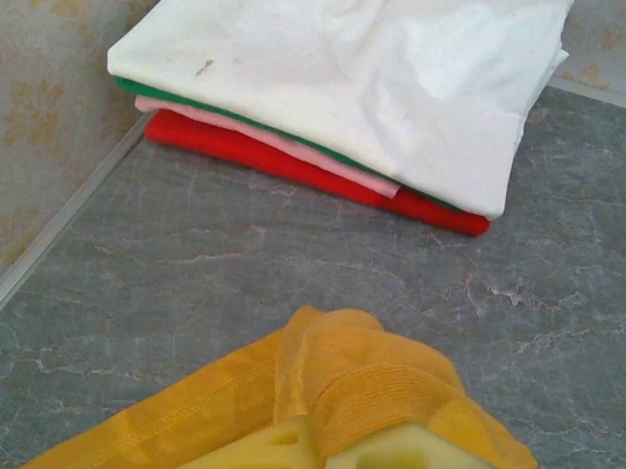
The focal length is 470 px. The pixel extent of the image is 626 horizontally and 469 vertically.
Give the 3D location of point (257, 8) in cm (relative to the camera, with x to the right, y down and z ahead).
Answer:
(-4.2, -17.0, 36.2)

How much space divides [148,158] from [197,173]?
0.042m

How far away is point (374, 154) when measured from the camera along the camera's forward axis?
0.305 m

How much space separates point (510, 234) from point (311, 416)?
288mm

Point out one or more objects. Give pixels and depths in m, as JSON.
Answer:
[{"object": "red shirt", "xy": [287, 161], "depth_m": 0.339}, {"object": "white shirt", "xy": [359, 72], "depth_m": 0.321}]

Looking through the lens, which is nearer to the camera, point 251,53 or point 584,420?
point 584,420

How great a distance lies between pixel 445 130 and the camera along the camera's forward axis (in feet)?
1.049

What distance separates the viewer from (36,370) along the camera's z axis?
10.90 inches

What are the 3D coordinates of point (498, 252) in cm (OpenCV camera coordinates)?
(12.7, 1.2, 32.2)

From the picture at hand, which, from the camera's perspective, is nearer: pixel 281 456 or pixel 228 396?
pixel 281 456

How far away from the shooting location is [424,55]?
13.25 inches

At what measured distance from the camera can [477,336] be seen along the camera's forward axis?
0.951ft

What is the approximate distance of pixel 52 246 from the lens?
322mm

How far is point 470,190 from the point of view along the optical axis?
30.6 cm

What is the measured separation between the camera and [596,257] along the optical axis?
320mm

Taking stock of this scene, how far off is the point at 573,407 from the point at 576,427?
0.011 metres

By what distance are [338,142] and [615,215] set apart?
212 millimetres

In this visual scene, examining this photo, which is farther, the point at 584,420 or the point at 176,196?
the point at 176,196
